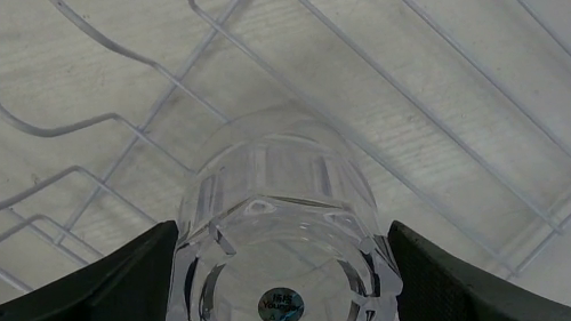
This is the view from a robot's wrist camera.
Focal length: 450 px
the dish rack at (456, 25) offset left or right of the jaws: Right: 3.2 inches
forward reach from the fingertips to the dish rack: 4.0 inches
